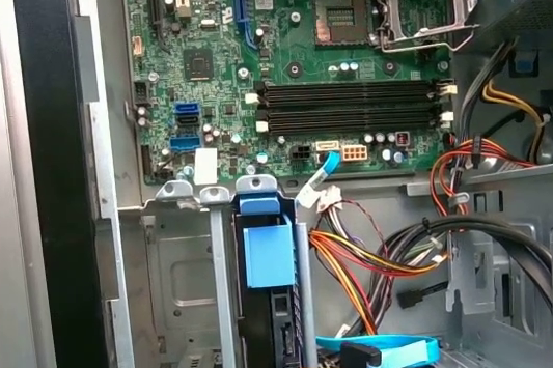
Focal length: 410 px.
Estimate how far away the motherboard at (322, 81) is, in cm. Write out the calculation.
Real span ≈ 23.8 cm
Edges: (133, 86), (447, 79)
Span in the image = √((447 − 133)² + (86 − 79)²) = 314 px
Distance = focal length × real span / span in the image = 410 × 23.8 / 314 = 31.1 cm
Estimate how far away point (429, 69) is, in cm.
32.6
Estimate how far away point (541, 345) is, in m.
0.253
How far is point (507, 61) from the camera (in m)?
0.341
